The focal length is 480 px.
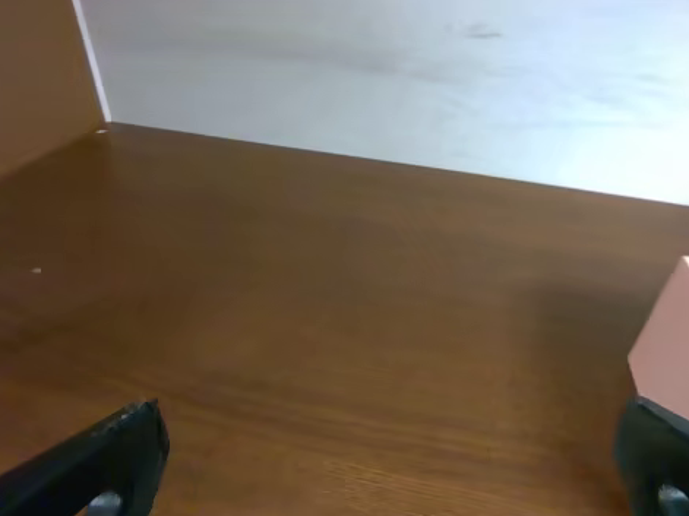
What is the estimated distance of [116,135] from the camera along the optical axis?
692 mm

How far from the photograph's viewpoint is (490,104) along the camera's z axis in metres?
0.56

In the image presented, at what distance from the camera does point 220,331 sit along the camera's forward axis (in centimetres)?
38.7

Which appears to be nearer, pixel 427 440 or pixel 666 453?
pixel 666 453

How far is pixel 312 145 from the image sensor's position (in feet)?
2.16

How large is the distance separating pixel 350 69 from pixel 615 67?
305 mm

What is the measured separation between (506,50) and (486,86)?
4.6 cm

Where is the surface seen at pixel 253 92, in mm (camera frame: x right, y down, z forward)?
(-117, -218, 639)

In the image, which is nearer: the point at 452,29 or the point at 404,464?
the point at 404,464

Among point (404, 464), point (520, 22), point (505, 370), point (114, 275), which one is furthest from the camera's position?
point (520, 22)

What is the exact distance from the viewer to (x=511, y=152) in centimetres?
58.2

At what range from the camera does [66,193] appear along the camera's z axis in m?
0.56

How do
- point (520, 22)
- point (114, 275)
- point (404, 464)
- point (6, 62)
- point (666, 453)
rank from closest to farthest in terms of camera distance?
point (666, 453) < point (404, 464) < point (114, 275) < point (520, 22) < point (6, 62)

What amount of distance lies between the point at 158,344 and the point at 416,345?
0.648 ft

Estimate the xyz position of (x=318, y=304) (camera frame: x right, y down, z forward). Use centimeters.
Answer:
(-2.1, 4.0, 41.1)

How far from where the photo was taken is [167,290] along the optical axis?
42.8 centimetres

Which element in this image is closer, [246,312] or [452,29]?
[246,312]

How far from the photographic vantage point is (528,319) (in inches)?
15.50

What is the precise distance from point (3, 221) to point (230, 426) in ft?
1.20

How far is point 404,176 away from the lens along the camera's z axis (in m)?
0.60

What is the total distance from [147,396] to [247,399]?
6.8cm

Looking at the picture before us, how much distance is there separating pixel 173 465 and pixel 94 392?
0.09 metres

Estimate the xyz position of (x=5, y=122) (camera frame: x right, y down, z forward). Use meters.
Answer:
(-0.390, -0.157, 0.587)
